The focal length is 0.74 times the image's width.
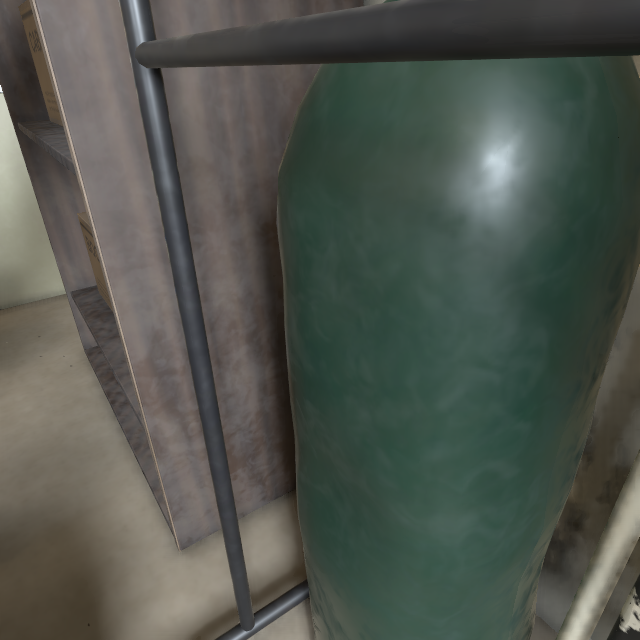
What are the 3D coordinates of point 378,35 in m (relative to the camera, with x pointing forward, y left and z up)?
(0.156, -0.019, 0.093)

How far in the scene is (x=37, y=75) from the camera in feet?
3.921

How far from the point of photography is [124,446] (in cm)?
115.6

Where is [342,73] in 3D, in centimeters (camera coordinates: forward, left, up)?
(31.1, -1.5, 16.0)

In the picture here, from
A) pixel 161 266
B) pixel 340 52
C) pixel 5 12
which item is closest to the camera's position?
pixel 340 52

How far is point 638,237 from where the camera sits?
12.81 inches

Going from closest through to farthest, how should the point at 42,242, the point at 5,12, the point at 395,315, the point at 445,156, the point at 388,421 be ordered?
the point at 445,156 → the point at 395,315 → the point at 388,421 → the point at 5,12 → the point at 42,242

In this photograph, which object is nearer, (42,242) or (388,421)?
(388,421)

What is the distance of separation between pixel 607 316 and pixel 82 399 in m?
1.326

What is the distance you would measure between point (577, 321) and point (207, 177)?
51.3 cm

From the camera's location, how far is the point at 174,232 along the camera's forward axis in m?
0.426

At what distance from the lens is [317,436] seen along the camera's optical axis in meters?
0.437

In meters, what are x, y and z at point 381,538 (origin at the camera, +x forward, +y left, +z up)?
(0.413, -0.053, -0.188)

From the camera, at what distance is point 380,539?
41.5 cm

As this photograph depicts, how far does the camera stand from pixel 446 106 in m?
0.260

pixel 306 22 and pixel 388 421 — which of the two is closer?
pixel 306 22

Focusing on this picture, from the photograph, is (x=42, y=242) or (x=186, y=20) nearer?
(x=186, y=20)

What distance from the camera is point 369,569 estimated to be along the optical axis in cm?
44.6

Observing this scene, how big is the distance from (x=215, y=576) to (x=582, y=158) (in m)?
0.870

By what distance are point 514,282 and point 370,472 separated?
0.626ft

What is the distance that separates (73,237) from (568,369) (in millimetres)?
1400

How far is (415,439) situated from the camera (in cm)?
33.6

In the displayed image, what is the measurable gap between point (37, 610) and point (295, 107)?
92.1 centimetres
